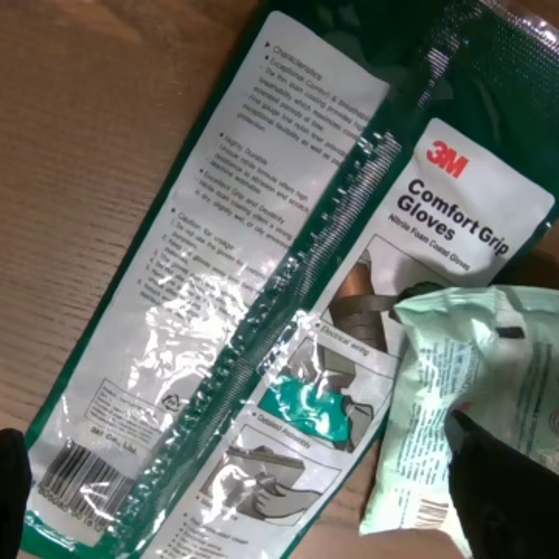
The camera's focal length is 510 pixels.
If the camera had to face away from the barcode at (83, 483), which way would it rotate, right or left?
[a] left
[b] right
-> [b]
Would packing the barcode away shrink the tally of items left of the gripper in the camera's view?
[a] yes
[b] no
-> [a]
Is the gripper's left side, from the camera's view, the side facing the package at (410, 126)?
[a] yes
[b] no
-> [b]
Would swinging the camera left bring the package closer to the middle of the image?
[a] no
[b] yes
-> [a]
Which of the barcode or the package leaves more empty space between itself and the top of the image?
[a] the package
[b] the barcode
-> [b]
